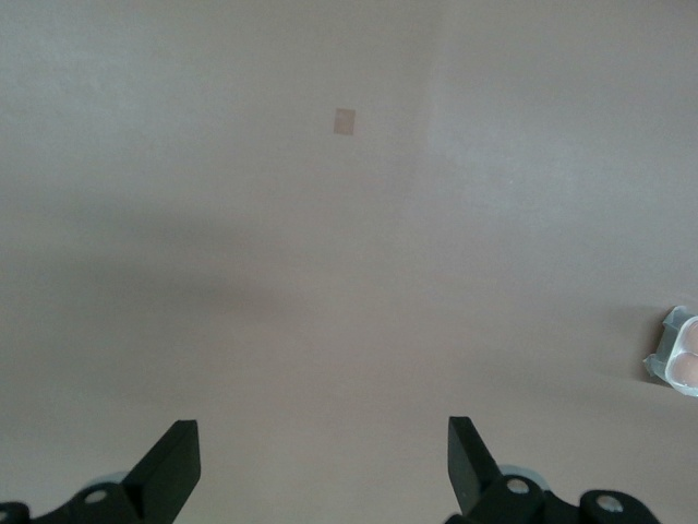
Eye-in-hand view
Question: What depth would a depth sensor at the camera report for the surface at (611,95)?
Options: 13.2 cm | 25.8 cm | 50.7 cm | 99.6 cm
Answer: 50.7 cm

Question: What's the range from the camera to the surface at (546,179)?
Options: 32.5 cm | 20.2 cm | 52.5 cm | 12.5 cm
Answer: 52.5 cm

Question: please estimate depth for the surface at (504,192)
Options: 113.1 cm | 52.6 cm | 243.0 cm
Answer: 52.6 cm

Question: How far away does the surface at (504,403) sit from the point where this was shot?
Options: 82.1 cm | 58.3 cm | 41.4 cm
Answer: 58.3 cm

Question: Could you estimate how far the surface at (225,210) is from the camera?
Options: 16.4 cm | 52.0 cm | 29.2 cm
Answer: 52.0 cm

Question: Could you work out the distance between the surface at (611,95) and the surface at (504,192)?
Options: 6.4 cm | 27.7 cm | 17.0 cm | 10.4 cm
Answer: 17.0 cm

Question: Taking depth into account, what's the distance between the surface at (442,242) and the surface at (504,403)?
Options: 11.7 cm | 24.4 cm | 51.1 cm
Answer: 24.4 cm

